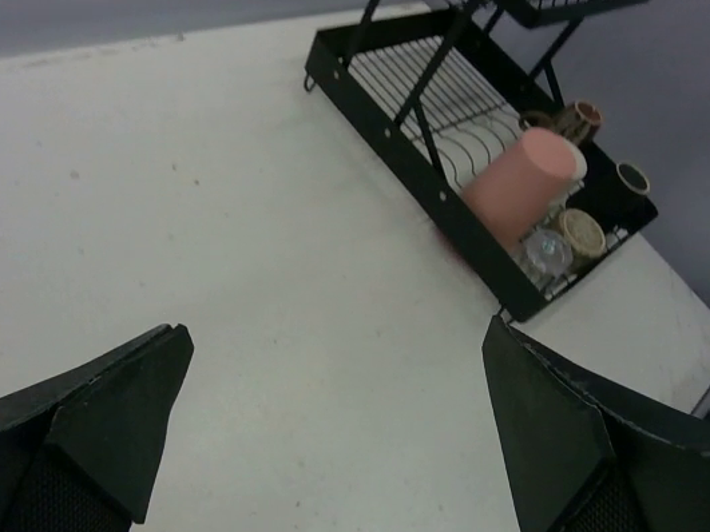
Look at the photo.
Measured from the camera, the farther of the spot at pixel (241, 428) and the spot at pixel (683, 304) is the spot at pixel (683, 304).
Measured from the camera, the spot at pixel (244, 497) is 38.8 centimetres away.
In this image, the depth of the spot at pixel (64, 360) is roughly 39.2 centimetres.
